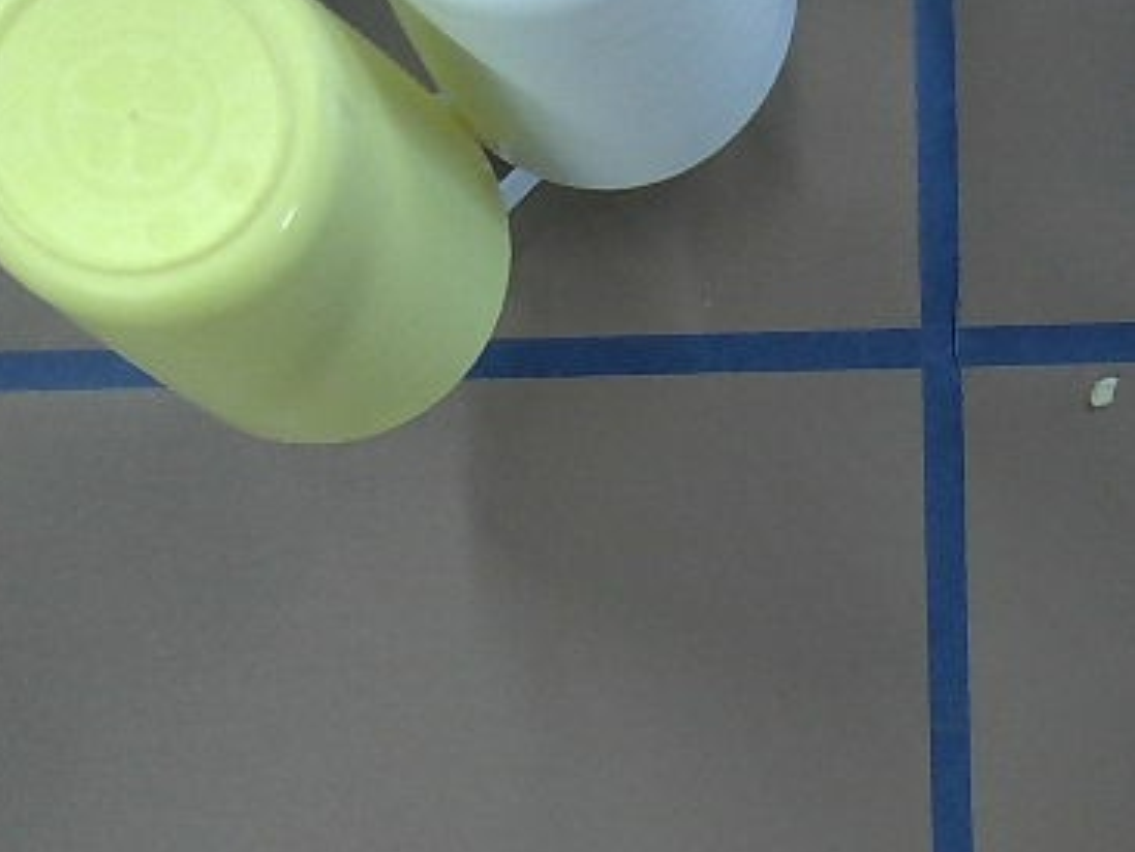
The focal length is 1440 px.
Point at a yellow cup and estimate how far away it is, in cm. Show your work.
Location: (190, 159)
Opposite edges: (109, 341), (345, 27)
Size in pixels = sqrt((345 - 109)^2 + (341 - 27)^2) = 393 px
True size ≈ 5.7 cm
Depth = focal length * true size / size in pixels = 1440 * 5.7 / 393 = 20.9 cm
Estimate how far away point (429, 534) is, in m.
0.355
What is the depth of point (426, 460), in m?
0.355
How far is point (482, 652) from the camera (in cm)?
35.4
